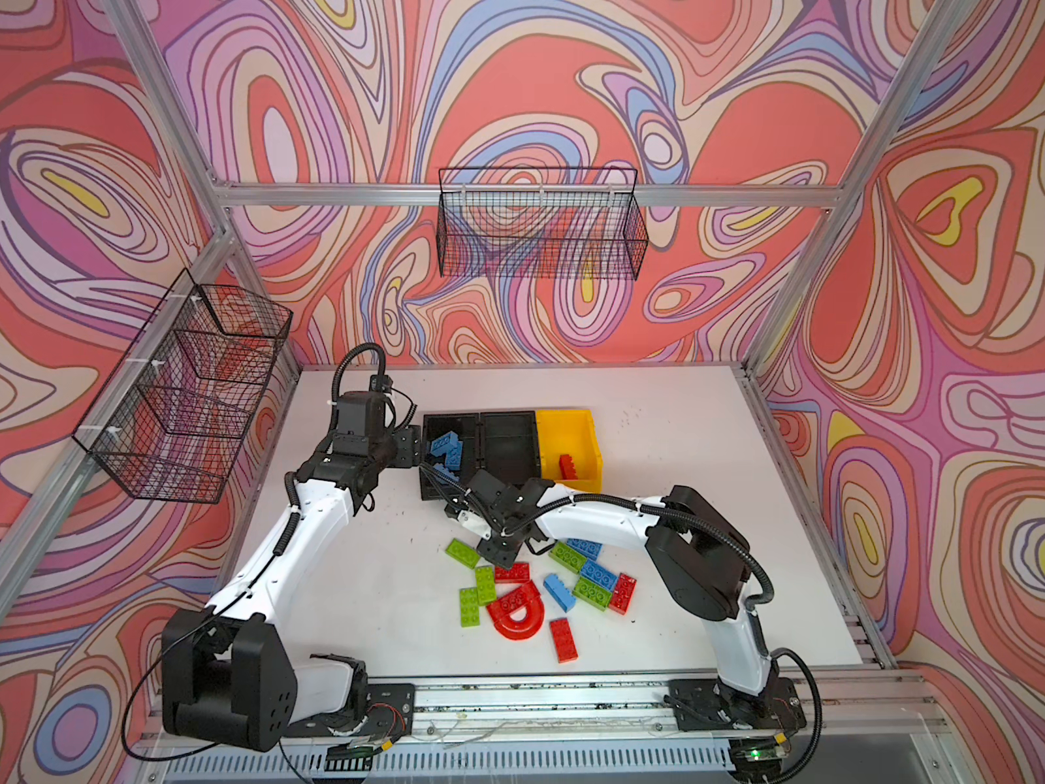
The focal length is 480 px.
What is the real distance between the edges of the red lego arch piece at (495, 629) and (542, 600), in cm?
9.3
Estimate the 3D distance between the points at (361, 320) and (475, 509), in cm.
64.5
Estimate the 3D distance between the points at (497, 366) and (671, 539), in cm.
84.2
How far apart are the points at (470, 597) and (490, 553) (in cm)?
10.5
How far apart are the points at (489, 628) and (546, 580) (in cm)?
12.9
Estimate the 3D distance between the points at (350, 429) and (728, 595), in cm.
49.0
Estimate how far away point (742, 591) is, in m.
0.558
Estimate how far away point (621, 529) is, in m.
0.557
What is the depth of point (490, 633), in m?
0.824
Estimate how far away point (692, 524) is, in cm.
57.2
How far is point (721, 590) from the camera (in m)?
0.507
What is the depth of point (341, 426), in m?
0.634
